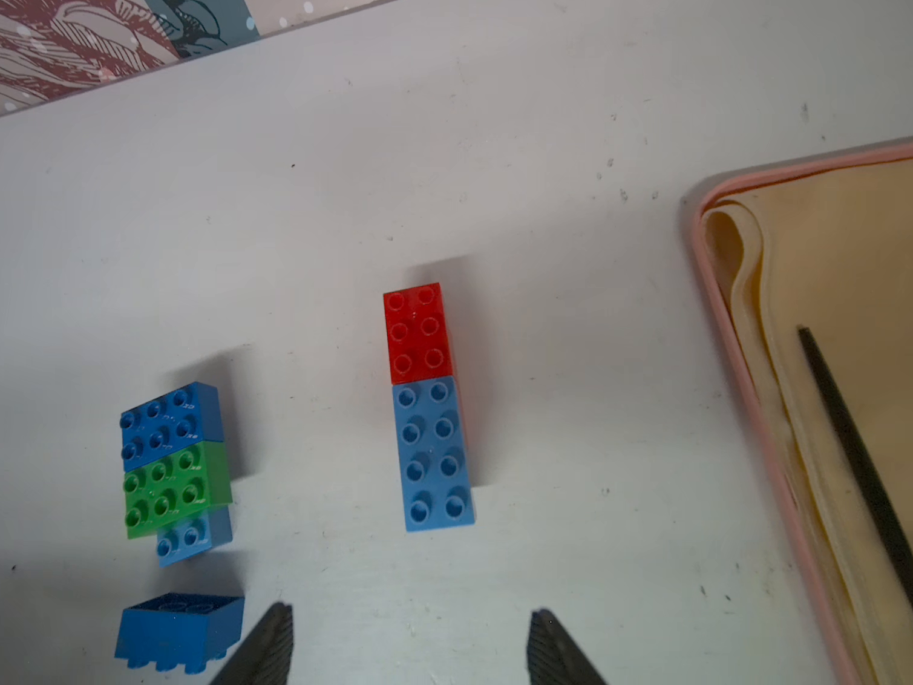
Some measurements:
**Estimate the light blue brick @ [431, 405]'s real width, not how big it looks in the image. Use metres. Round it. Reply in plain English.**
The real width of the light blue brick @ [431, 405] is roughly 0.03 meters.

**distance camera the pink tray @ [709, 210]
Use metres. Round it. Reply in plain English.**
The distance between the lens and the pink tray @ [709, 210] is 0.22 meters.

**What's the distance between the light blue brick @ [431, 405] and the loose dark blue brick @ [178, 632], in metres? Round it. Reply in plain English.**
Taking depth into account, the light blue brick @ [431, 405] and the loose dark blue brick @ [178, 632] are 0.16 meters apart.

**depth of the light blue brick @ [431, 405]
Use metres. Round it. Reply in plain English.**
From where the picture was taken, the light blue brick @ [431, 405] is about 0.20 meters away.

**How far away does the loose dark blue brick @ [178, 632] sit from the point where this was shot, in metres? Round it. Reply in plain English.**
From the viewpoint of this photo, the loose dark blue brick @ [178, 632] is 0.20 meters away.

